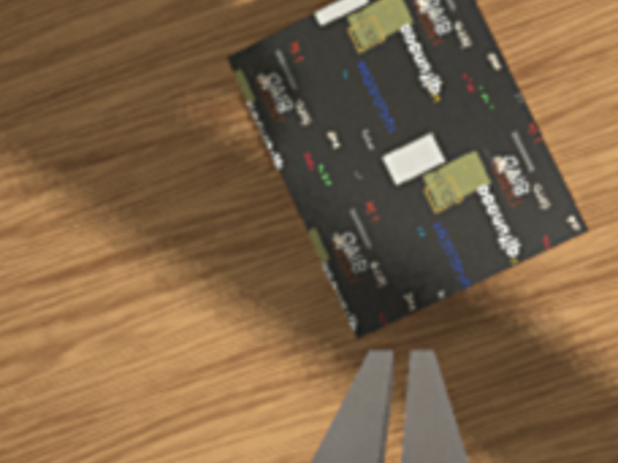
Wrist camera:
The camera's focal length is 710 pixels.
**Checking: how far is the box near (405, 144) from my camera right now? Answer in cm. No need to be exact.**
~28 centimeters

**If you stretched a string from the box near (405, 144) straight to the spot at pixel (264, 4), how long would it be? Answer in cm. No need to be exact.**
~10 centimeters

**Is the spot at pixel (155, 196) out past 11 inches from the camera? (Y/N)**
Y

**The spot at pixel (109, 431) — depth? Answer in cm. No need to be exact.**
~36 centimeters

